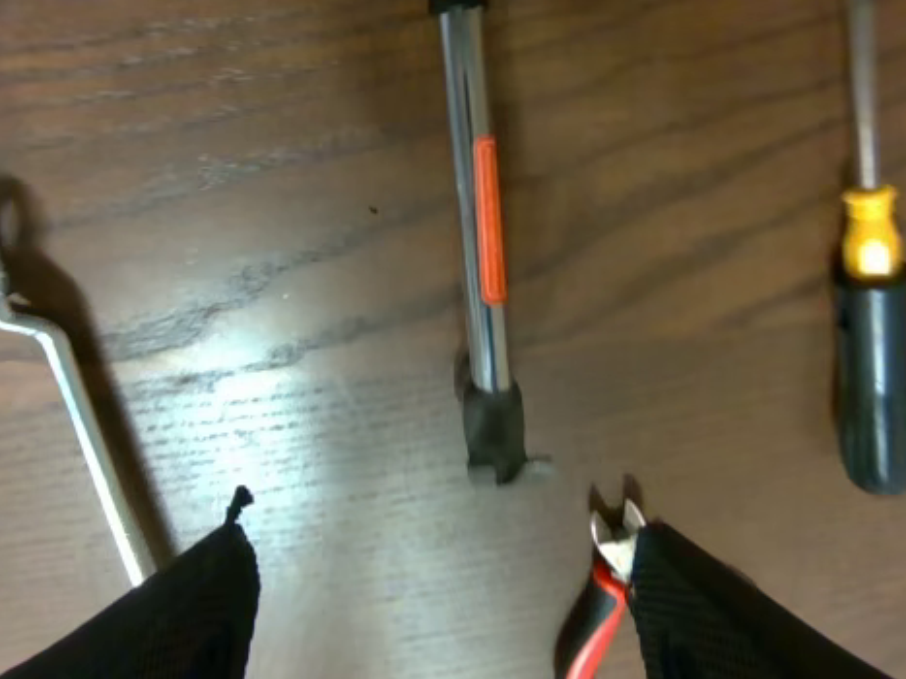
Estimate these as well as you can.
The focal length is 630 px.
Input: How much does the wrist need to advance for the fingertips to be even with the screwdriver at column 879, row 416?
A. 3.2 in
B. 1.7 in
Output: A
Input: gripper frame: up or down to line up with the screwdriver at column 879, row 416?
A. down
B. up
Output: A
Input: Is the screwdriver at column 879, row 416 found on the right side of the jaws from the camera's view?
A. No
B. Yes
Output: B
